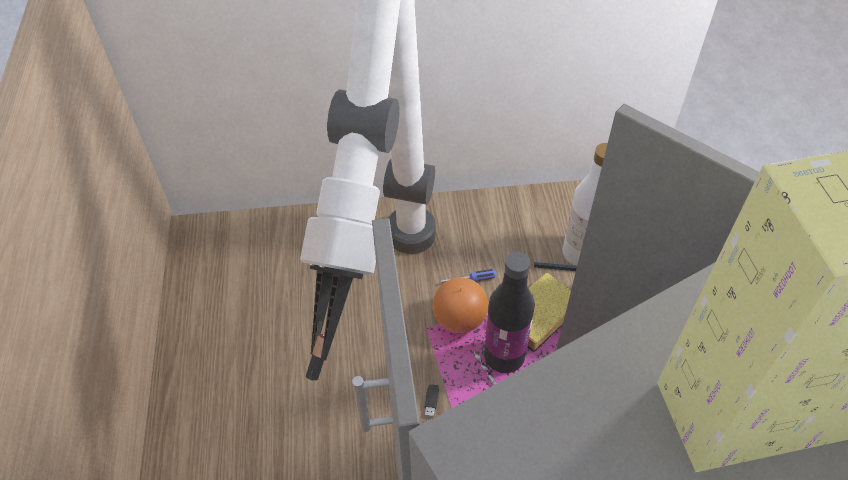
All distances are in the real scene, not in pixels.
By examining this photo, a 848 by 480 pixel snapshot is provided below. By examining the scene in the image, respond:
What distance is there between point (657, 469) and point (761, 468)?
65 millimetres

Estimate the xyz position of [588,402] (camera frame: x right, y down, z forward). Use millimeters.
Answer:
(109, 107, 514)

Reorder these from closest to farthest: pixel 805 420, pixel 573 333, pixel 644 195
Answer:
1. pixel 805 420
2. pixel 644 195
3. pixel 573 333

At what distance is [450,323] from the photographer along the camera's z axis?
1.111 m

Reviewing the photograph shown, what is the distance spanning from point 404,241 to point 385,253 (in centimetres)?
62.9

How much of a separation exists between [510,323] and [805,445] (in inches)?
21.07

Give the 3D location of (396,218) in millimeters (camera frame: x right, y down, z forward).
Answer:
(-43, -34, 1229)

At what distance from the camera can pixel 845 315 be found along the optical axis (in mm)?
346

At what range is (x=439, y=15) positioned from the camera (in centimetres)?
106.8

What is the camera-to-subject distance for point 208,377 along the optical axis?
1.116m

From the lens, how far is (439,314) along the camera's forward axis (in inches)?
43.96

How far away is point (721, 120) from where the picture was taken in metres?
2.574

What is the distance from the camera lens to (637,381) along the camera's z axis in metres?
0.523

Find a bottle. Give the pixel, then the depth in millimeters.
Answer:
(510, 317), 1000 millimeters

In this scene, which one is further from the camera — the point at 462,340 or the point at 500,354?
the point at 462,340

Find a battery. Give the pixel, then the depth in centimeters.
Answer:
[316,360], 83.7 centimeters

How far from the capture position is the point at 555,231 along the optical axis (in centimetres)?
127.0

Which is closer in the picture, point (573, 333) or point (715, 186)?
point (715, 186)

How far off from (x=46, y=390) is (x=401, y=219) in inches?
22.74
